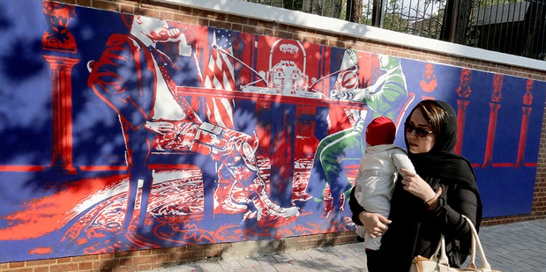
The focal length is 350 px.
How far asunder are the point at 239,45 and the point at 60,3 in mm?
1689

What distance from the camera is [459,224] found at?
1.74 m

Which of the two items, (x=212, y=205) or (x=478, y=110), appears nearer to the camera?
(x=212, y=205)

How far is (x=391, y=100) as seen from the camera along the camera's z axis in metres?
4.77

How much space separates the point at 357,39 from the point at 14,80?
146 inches

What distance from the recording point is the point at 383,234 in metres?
2.03

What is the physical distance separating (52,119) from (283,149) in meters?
2.35

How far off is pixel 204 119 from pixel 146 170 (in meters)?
0.77

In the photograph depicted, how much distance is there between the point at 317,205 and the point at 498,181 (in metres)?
3.49

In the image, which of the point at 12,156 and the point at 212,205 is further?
the point at 212,205

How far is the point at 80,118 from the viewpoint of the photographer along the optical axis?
322cm

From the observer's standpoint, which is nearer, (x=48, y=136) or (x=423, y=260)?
(x=423, y=260)

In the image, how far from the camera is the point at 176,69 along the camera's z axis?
11.7ft

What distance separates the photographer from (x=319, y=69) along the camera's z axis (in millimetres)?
4298

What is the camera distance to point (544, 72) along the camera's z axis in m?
6.17

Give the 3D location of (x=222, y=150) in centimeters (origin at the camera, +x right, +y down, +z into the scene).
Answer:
(-55, 15, 385)

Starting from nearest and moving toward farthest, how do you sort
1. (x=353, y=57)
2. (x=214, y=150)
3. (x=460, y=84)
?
(x=214, y=150), (x=353, y=57), (x=460, y=84)

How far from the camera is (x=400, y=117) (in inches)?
192

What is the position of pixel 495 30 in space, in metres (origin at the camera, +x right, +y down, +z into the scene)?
(3.80, -1.81, 6.06)

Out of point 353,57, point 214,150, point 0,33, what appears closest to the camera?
point 0,33

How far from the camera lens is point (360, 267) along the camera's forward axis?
13.4 feet

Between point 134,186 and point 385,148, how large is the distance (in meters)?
2.50

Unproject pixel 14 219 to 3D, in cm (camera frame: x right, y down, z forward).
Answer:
(-223, 72, 304)
